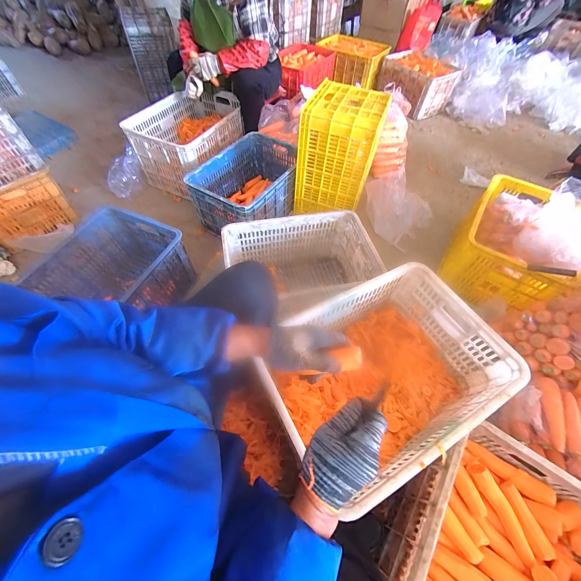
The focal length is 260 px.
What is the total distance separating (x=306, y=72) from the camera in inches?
76.44

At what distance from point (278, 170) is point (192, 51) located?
74.8cm

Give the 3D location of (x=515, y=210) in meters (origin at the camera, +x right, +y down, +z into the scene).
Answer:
(0.923, -0.329, 1.058)

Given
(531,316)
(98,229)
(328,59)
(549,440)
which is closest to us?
(549,440)

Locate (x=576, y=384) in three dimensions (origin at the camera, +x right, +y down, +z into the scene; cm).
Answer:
(90.5, 29.6, 81.7)

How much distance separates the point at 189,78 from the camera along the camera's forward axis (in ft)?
4.634

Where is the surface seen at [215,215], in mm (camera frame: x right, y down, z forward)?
(-348, -348, 1204)

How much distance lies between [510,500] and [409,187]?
1.598 meters

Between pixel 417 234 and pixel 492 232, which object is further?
pixel 417 234

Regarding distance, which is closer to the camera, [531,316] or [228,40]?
[531,316]

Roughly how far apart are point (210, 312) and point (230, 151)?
3.930 feet

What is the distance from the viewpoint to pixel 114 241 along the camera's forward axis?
1.115 meters

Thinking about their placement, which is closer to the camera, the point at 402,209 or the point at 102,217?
the point at 102,217

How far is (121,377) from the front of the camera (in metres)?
0.247

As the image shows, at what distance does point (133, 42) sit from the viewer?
165.6 centimetres

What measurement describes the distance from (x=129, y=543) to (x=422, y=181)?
79.13 inches

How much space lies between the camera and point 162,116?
1519 millimetres

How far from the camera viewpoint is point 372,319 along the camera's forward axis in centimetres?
101.5

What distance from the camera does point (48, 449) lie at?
0.544ft

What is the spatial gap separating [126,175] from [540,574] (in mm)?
2020

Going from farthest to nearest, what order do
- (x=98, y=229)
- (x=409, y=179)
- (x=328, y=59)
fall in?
1. (x=328, y=59)
2. (x=409, y=179)
3. (x=98, y=229)

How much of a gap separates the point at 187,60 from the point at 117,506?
1.957 meters

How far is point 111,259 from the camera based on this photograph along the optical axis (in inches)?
44.19
